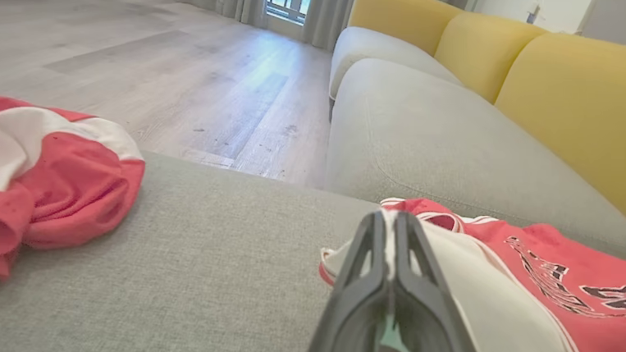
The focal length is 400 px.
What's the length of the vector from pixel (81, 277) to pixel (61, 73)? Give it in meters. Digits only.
1.507

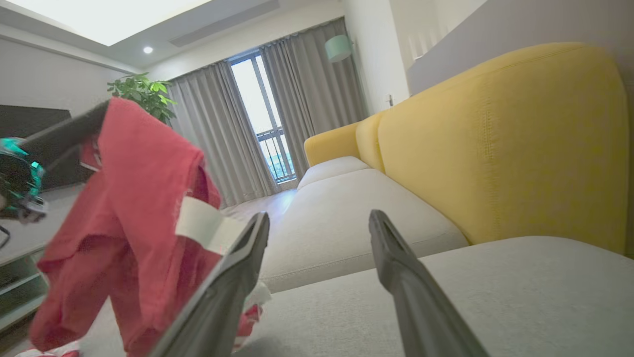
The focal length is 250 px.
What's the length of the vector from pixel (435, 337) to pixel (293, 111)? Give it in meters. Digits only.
3.770

